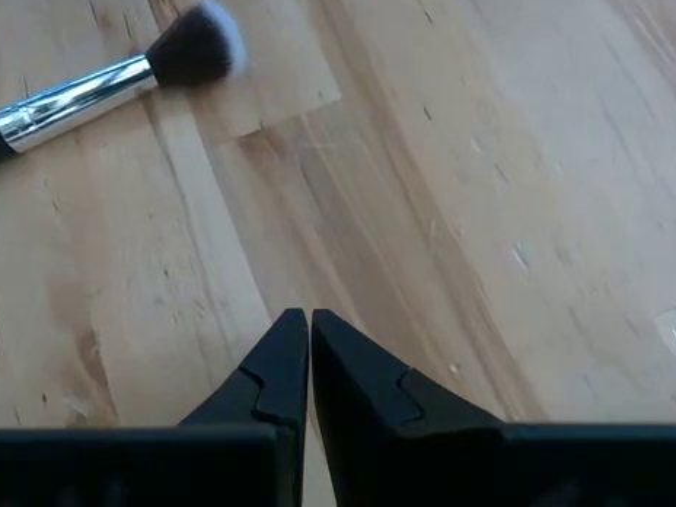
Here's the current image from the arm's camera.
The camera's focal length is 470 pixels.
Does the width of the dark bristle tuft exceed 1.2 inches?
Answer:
No
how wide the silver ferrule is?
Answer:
That'd be about 0.5 inches.
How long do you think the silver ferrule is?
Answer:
I'd put the silver ferrule at 1.8 inches.
